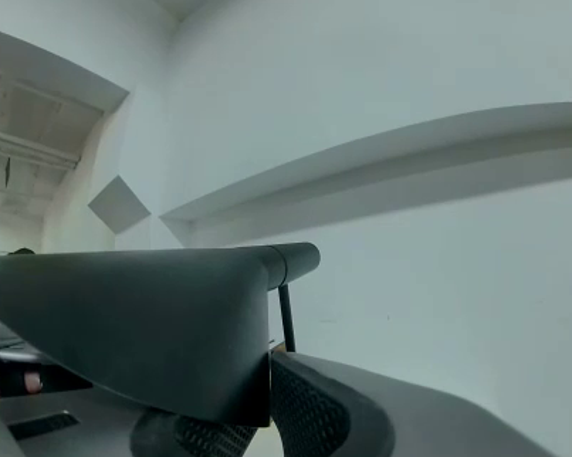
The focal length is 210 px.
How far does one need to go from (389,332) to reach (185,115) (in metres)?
1.12

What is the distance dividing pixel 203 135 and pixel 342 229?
0.61 metres

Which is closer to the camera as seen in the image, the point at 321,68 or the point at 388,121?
the point at 388,121

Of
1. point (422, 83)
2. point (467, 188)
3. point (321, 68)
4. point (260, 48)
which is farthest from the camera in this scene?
point (260, 48)

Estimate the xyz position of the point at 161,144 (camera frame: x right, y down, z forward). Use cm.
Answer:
(-56.9, -40.0, 87.8)

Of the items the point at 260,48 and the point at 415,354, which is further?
the point at 260,48

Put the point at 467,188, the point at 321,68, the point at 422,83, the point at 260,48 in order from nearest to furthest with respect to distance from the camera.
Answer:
the point at 422,83 < the point at 467,188 < the point at 321,68 < the point at 260,48

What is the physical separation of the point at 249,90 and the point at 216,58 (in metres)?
0.38

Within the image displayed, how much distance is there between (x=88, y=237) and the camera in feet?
4.50

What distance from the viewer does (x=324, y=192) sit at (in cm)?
68.3

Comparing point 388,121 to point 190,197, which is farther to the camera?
point 190,197

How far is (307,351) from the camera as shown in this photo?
0.61m

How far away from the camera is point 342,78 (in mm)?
542

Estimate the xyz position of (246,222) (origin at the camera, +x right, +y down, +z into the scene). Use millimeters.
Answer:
(-148, -25, 796)

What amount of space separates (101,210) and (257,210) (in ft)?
2.60

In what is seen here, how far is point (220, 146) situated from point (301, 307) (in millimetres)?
598

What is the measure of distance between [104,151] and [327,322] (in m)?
1.25

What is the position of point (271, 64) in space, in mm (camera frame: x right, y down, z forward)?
(-43, -583, 671)

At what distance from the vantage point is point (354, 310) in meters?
0.58

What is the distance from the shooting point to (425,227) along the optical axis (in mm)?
536

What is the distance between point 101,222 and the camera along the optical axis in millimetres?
1253

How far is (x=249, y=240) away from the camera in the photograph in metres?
0.78

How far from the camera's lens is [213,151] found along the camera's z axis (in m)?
0.71
